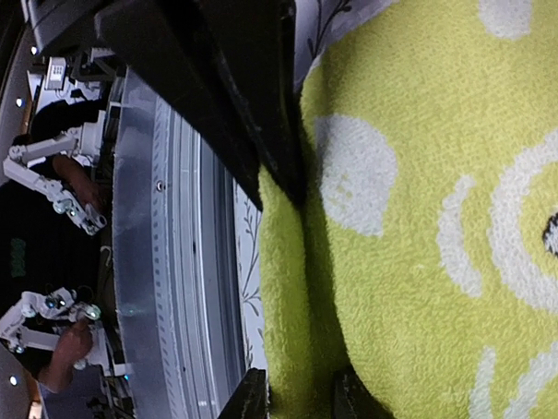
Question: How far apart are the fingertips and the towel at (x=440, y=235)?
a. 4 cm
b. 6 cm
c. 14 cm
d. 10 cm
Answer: b.

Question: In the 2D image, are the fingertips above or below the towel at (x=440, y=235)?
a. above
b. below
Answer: b.

